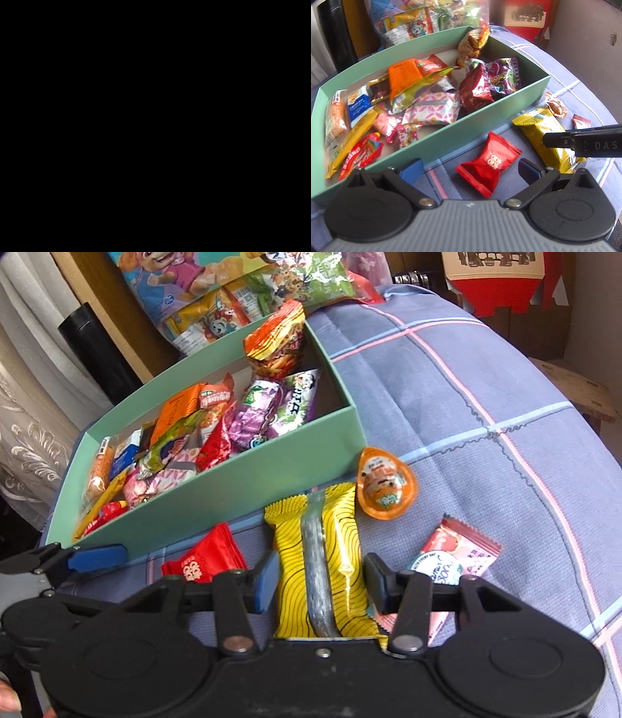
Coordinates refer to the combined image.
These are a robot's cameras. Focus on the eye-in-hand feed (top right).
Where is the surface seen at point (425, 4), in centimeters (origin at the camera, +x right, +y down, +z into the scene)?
(-10.0, -29.3, 26.0)

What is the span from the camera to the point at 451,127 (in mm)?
140

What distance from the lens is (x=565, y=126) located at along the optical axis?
0.204 m

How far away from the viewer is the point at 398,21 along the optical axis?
0.872 feet

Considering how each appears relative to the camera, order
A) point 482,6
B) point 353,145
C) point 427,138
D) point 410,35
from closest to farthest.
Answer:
point 427,138 → point 353,145 → point 410,35 → point 482,6

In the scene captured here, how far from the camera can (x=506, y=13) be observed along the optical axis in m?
0.572

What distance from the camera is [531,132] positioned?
18.4 centimetres

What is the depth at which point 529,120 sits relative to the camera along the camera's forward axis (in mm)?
188

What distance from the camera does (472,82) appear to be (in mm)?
198

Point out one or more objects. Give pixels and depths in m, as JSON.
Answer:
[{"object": "long yellow packet", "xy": [538, 122], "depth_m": 0.179}, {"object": "mint green box", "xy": [448, 139], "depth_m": 0.154}, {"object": "red packet", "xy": [488, 163], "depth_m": 0.157}]

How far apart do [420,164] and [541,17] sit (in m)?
1.022

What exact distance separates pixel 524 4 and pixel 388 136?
875 millimetres

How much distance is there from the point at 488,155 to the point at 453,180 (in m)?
0.050

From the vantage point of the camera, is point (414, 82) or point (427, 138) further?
point (414, 82)

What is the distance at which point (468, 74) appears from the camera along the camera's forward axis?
0.226m

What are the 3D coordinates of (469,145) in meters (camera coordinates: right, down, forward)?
(0.004, 0.024, 0.189)

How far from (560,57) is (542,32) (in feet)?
1.229

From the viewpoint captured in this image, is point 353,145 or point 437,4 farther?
point 437,4
